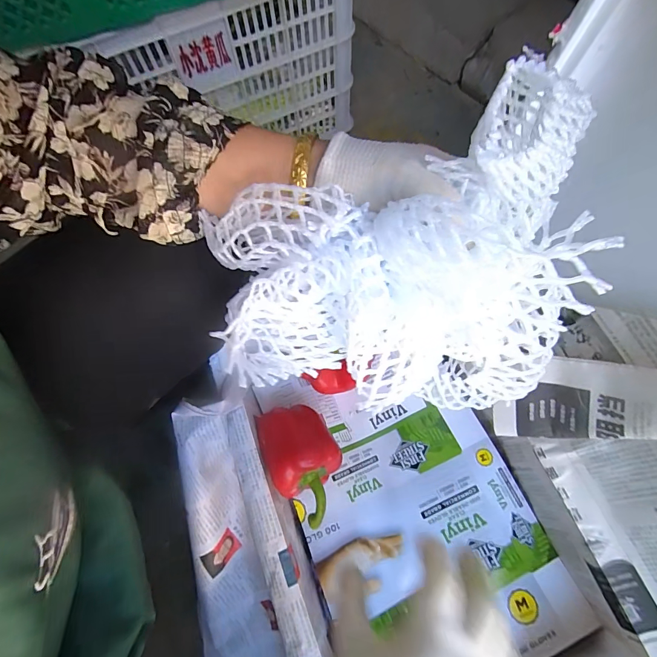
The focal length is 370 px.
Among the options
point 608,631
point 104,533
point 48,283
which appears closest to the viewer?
point 104,533

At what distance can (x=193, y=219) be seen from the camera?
0.231 m

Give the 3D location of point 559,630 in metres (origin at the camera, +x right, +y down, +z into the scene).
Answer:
(0.227, 0.296, 0.359)

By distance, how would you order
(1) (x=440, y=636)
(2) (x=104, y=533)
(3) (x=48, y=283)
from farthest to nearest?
(3) (x=48, y=283), (2) (x=104, y=533), (1) (x=440, y=636)

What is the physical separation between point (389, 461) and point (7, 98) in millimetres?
449

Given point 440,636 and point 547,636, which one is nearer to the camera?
point 440,636

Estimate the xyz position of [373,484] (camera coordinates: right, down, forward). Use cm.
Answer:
(5.3, 18.3, 42.7)

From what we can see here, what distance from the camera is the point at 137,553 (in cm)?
26.8

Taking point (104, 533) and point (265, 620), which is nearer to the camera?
point (104, 533)

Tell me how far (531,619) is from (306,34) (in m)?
0.807

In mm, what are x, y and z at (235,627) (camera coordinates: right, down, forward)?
(-101, 324, 396)

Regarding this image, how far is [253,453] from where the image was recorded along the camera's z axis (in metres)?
0.369

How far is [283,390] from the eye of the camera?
0.456 m

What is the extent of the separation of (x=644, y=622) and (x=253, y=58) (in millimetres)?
803

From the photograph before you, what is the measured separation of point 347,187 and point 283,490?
29.9 cm

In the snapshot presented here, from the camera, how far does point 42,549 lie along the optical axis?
0.182 meters

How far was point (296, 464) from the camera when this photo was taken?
35.4 cm

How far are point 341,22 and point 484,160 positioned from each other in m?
0.576

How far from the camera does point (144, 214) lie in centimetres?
20.9

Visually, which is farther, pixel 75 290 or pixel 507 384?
pixel 75 290

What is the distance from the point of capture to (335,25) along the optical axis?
57.1cm

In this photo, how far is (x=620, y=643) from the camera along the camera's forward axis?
0.341 meters

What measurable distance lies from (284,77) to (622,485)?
707 millimetres
